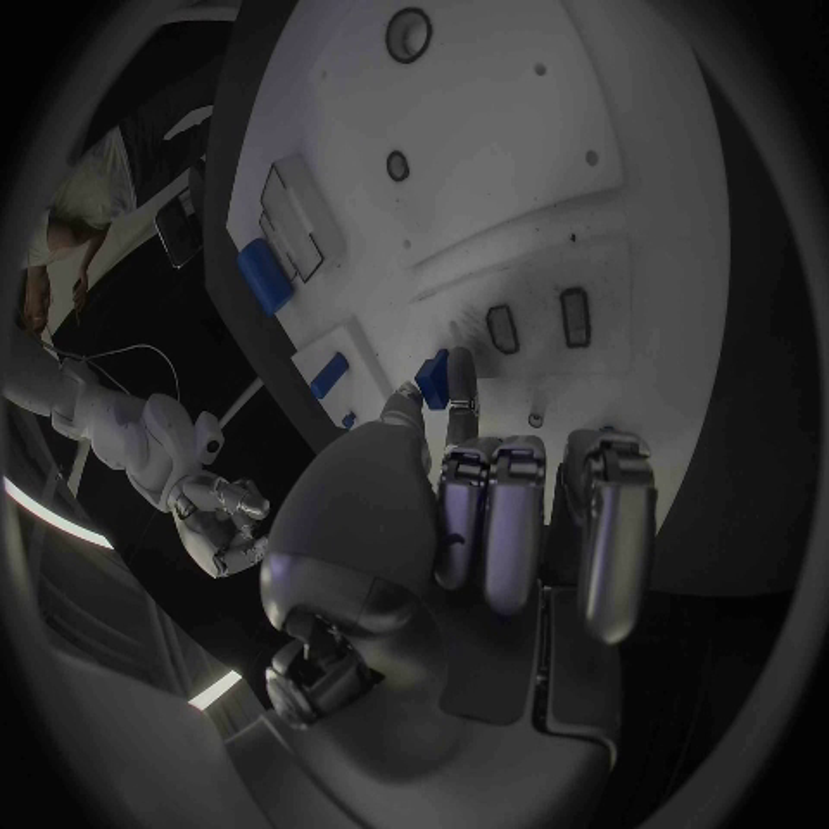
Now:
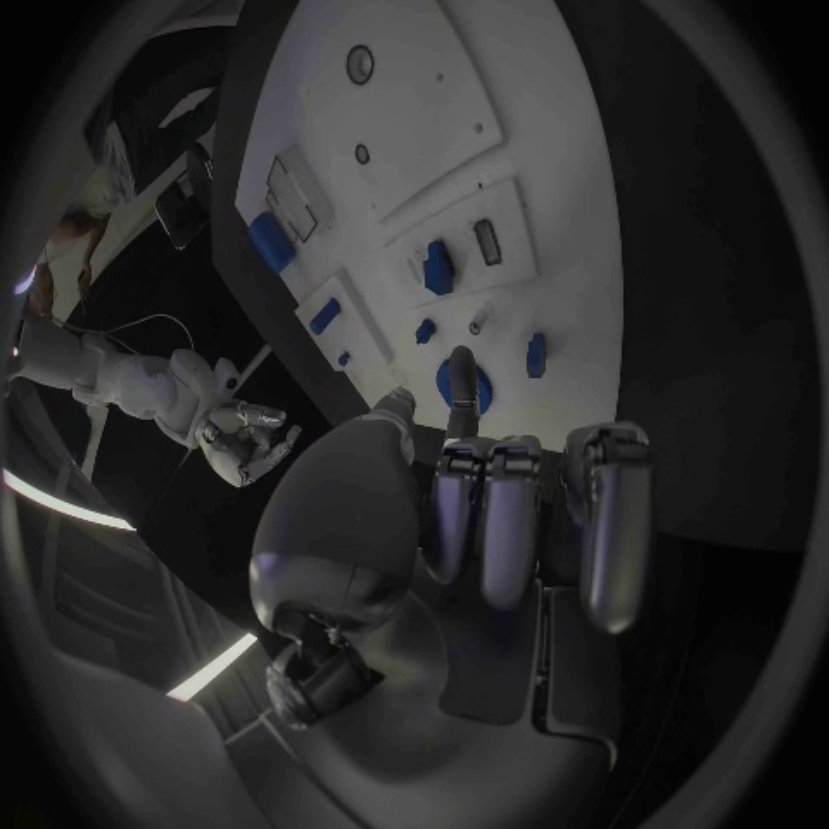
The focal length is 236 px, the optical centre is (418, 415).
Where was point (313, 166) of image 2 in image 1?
[321, 182]
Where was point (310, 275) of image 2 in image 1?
[311, 320]
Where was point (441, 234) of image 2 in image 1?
[508, 296]
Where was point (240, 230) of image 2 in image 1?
[232, 257]
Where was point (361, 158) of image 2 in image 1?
[396, 171]
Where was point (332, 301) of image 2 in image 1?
[338, 356]
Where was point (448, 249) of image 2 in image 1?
[515, 318]
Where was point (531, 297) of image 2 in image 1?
[610, 389]
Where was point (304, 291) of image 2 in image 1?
[304, 337]
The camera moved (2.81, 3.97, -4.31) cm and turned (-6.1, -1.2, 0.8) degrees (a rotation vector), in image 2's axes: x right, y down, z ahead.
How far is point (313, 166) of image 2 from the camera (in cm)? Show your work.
Match in image 1: (321, 182)
Lens distortion: too large to triangulate
Estimated depth ≈ 14.7 cm
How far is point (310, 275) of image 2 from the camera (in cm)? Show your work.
Match in image 1: (311, 320)
Lens distortion: too large to triangulate
Estimated depth ≈ 25.0 cm
